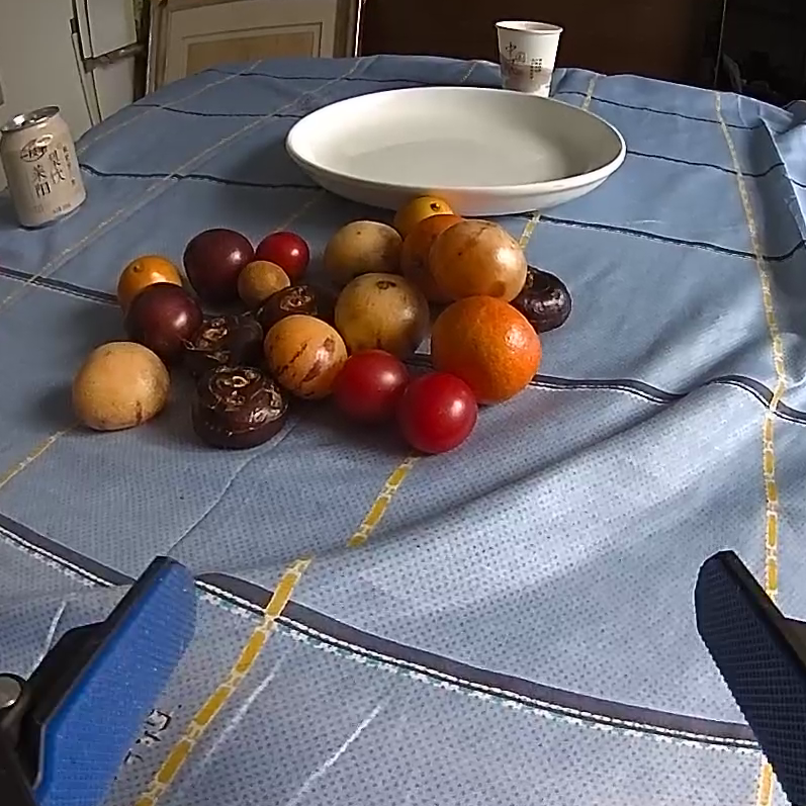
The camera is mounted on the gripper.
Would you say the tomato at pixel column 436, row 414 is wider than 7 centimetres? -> nope
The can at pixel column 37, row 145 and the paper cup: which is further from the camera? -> paper cup
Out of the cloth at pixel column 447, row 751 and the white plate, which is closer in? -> cloth
